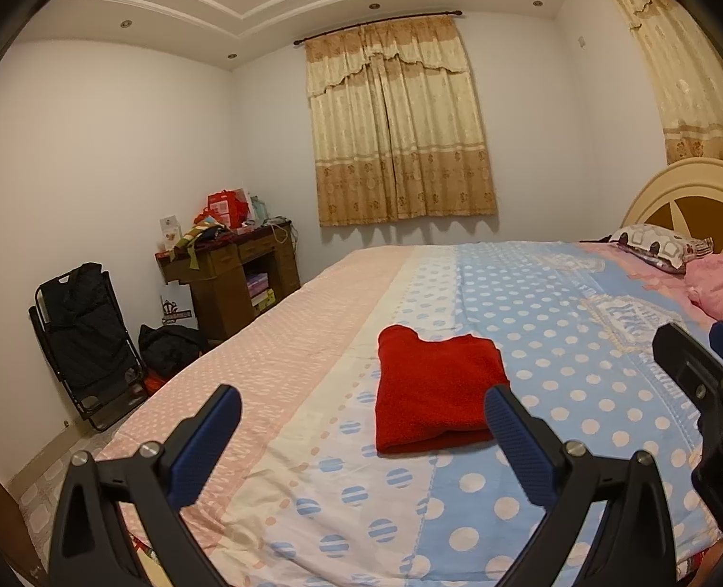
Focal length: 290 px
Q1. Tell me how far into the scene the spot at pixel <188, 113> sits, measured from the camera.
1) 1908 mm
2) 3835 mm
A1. 1

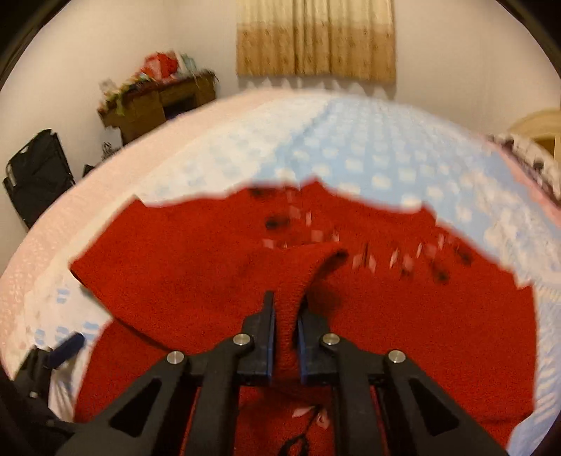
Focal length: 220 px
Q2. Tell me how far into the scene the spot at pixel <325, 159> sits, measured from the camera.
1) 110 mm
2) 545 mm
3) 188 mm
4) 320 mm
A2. 4

